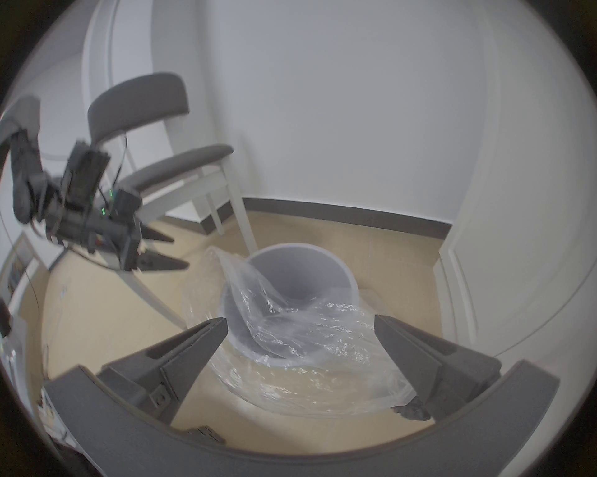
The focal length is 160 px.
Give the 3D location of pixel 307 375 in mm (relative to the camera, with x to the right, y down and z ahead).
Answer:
(20, 332, 318)

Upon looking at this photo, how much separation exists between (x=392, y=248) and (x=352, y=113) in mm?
552

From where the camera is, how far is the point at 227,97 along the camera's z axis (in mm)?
561

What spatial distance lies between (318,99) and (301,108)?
0.07 m

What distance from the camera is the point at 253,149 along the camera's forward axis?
70.5 cm

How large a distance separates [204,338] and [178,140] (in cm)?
82.3

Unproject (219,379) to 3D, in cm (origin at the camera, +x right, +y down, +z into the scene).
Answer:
(-20.9, 36.6, 30.7)

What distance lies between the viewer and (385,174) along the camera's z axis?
0.57 m

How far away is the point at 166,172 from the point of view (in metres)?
0.23

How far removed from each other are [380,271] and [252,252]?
17.95 inches

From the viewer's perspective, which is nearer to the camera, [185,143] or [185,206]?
[185,143]

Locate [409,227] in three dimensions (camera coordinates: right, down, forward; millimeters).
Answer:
(513, -52, 658)

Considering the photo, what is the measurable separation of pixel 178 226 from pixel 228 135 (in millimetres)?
664

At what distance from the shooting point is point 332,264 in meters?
0.30

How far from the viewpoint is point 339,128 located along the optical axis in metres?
0.53

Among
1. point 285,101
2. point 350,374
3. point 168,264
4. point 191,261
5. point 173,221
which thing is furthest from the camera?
point 173,221

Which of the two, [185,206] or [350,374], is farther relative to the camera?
[185,206]

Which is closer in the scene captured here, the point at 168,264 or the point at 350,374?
the point at 168,264

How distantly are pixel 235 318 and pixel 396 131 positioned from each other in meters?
0.72

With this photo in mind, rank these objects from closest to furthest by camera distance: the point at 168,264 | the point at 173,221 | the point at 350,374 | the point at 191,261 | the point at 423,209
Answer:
the point at 168,264
the point at 350,374
the point at 423,209
the point at 191,261
the point at 173,221

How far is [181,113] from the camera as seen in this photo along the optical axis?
41.9cm

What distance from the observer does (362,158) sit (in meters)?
0.57

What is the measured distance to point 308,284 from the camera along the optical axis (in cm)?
38.3
